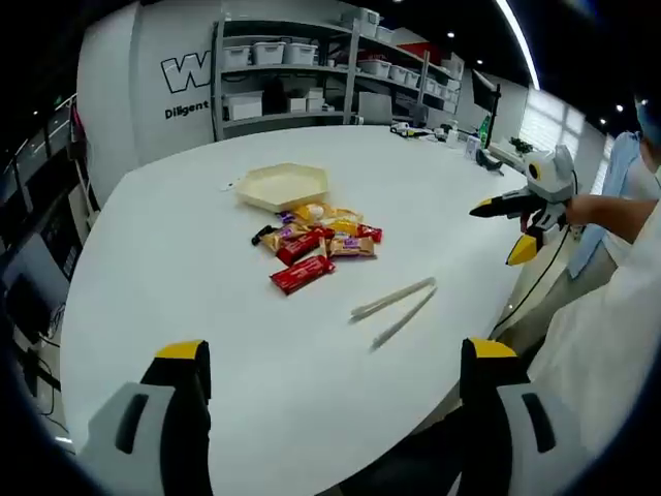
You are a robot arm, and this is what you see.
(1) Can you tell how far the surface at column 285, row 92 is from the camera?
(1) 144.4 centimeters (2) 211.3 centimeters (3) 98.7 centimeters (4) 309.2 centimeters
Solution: (2)
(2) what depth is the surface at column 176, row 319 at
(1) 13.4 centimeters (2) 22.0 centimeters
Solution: (2)
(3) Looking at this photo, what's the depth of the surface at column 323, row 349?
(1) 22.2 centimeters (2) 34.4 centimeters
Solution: (1)
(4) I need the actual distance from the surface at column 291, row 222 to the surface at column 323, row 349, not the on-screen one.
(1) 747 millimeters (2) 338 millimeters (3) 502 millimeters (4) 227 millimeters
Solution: (4)
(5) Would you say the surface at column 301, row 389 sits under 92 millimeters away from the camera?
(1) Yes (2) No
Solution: (2)
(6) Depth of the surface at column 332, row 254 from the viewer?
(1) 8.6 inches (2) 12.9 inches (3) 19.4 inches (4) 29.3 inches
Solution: (2)
